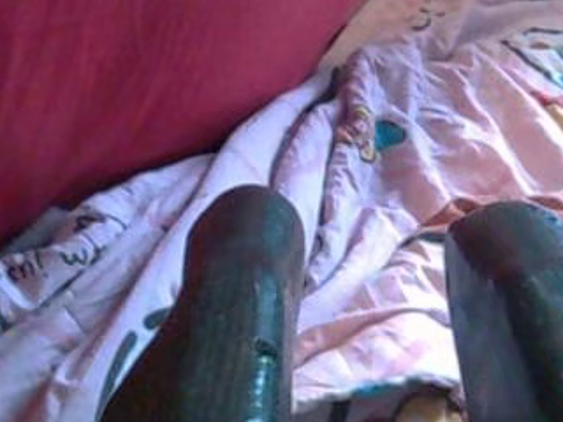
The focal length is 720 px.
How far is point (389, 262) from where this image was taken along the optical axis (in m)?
0.485

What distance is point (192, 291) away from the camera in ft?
0.260

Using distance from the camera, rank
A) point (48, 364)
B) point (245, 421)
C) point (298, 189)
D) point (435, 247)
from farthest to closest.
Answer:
1. point (298, 189)
2. point (435, 247)
3. point (48, 364)
4. point (245, 421)

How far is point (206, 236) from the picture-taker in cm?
9.3

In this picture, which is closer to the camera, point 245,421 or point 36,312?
point 245,421

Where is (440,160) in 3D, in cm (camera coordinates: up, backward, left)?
(4.9, -67.5, -15.3)

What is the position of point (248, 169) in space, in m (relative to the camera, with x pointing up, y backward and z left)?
(0.033, -0.562, 0.026)

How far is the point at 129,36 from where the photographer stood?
398 millimetres

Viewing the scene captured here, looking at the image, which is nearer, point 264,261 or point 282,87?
point 264,261

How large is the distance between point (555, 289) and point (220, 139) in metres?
0.578

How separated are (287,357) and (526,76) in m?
0.841

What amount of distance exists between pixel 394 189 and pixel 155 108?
25.1 cm

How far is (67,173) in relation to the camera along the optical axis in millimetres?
475

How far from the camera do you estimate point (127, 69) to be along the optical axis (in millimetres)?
425

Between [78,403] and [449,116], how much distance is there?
49.7 cm

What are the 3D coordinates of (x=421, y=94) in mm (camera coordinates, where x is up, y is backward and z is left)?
(129, -768, -153)

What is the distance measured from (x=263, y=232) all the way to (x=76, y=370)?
1.104 ft

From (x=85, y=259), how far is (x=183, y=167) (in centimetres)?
14.8

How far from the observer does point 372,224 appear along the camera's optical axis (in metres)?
0.587

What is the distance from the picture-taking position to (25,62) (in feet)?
1.104

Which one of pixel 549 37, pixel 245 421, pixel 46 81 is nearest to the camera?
pixel 245 421

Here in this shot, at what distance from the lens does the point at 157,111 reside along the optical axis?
50.2cm

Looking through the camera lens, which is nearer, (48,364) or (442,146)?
(48,364)
